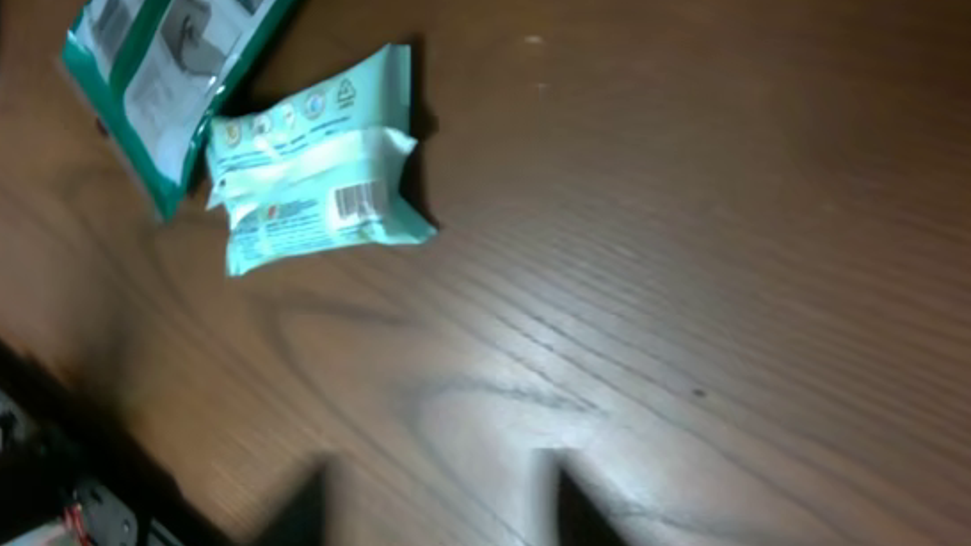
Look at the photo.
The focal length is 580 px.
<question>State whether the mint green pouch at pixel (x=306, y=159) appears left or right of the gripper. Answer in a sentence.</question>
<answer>For alignment with the mint green pouch at pixel (x=306, y=159), the direction of travel is left.</answer>
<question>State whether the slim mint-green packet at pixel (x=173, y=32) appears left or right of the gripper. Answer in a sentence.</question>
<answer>For alignment with the slim mint-green packet at pixel (x=173, y=32), the direction of travel is left.</answer>
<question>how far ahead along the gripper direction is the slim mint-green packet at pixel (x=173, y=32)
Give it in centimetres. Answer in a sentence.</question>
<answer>Counting only the direction the gripper points, the slim mint-green packet at pixel (x=173, y=32) is ahead of the jaw tips by 25 centimetres.</answer>
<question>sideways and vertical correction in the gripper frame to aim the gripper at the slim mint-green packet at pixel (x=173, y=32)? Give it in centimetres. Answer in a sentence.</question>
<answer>To line the gripper up with the slim mint-green packet at pixel (x=173, y=32) in its own frame, it should move 13 centimetres to the left and 7 centimetres up.</answer>
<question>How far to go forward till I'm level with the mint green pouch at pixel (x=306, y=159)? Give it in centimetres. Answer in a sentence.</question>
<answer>Projected onto the approach axis, the distance from the fingertips to the mint green pouch at pixel (x=306, y=159) comes to 18 centimetres.</answer>
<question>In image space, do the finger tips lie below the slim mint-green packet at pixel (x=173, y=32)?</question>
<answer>Yes.</answer>
